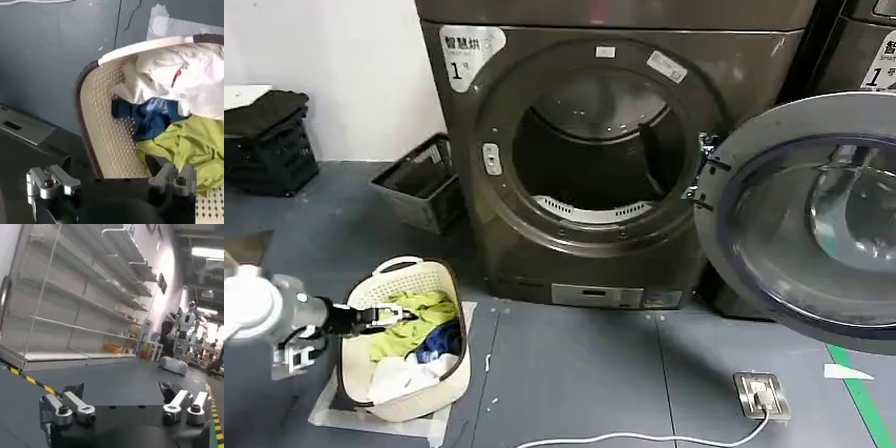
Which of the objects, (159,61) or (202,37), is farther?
(159,61)

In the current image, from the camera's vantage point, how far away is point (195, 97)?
39.7cm

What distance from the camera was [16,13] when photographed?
56.5cm

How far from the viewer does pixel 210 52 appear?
0.35 m

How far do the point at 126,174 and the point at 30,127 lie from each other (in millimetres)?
356

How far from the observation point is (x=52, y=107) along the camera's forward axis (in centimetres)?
67.0

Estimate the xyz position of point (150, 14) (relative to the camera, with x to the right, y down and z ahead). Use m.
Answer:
(0.085, -0.214, 0.450)

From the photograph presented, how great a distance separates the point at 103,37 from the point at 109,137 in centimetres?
25.2

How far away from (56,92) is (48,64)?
0.09 meters

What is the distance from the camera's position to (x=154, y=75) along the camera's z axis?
42.2 centimetres

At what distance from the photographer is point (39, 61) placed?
23.98 inches

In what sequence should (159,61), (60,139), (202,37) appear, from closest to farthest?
(202,37), (159,61), (60,139)

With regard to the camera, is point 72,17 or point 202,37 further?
point 72,17

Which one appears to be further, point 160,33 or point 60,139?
point 60,139

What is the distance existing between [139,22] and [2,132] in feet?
1.63

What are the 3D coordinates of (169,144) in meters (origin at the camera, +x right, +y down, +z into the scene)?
(0.134, 0.077, 0.485)

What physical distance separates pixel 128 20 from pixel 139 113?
8.57 inches

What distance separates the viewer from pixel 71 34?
536mm

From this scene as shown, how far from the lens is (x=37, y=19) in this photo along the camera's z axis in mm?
549

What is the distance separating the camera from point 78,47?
1.785 feet

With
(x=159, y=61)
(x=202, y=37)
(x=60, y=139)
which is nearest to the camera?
(x=202, y=37)

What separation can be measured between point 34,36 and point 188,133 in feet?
1.61

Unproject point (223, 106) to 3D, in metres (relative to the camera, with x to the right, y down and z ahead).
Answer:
(0.214, -0.011, 0.396)
